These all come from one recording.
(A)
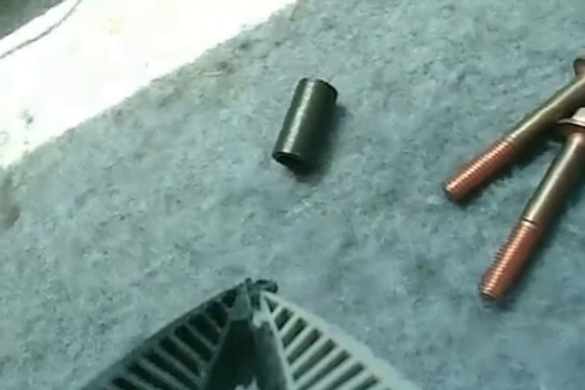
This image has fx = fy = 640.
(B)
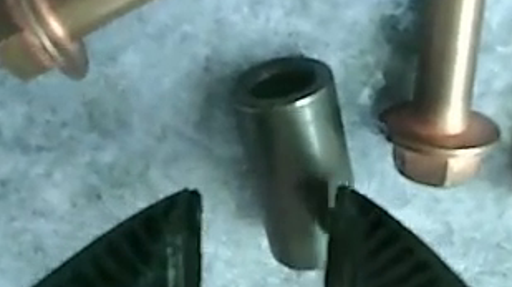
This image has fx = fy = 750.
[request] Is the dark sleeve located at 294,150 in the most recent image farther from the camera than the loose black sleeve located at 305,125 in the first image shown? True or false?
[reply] false
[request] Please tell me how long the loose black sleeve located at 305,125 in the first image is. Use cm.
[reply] 3.8 centimetres
